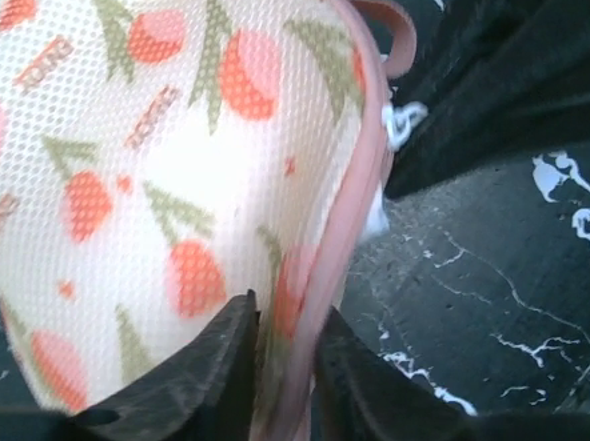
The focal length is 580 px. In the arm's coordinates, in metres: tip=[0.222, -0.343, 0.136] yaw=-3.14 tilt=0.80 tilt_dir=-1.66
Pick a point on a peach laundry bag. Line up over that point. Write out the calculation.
Peach laundry bag: at (110, 79)
Spot straight below the gripper: (282, 311)
Error right in the picture ≈ -0.052 m
Error up in the picture ≈ 0.066 m
Picture right, in the arm's axes = (cos(yaw), sin(yaw)) = (cos(-3.14), sin(-3.14)) = (-1.000, -0.002)
Picture up, in the arm's axes = (-sin(yaw), cos(yaw)) = (0.002, -1.000)
Move = error right × picture right + error up × picture up = -0.052 × (-1.000, -0.002) + 0.066 × (0.002, -1.000) = (0.052, -0.066) m
Goal = tip + move = (0.222, -0.343) + (0.052, -0.066) = (0.274, -0.409) m
Length of the move = √(0.052² + (-0.066)²) = 0.084 m
Lined up before moving (within 0.02 m)? 0.084 ≥ 0.02, so no
